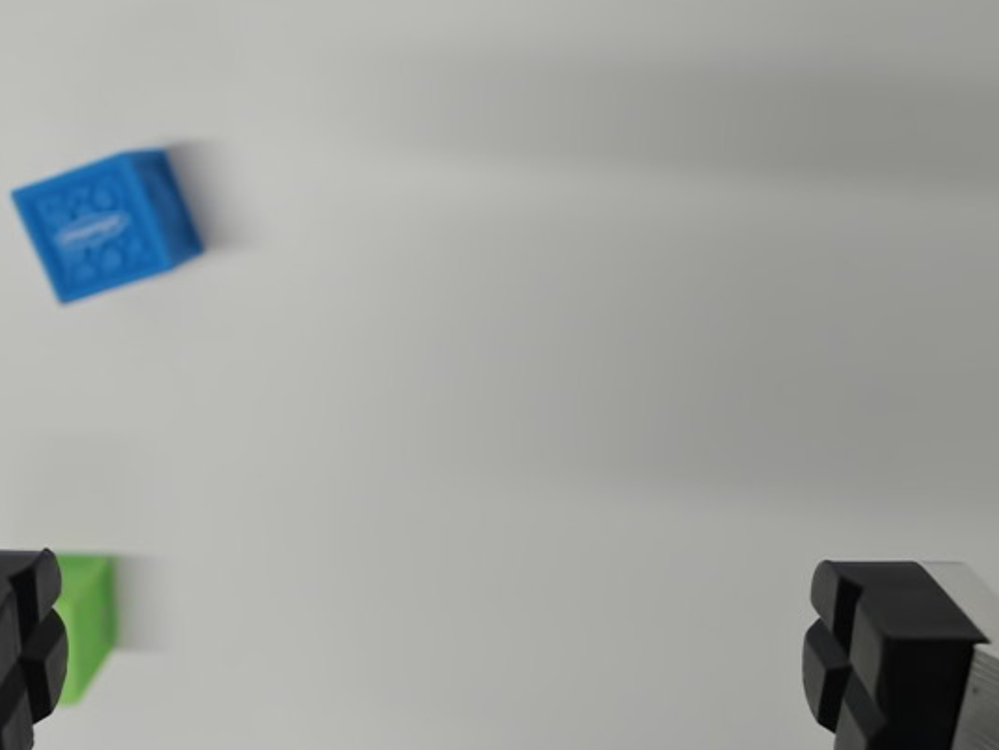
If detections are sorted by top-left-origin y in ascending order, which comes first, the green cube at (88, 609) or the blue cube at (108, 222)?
the blue cube
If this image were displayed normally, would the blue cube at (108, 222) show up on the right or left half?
left
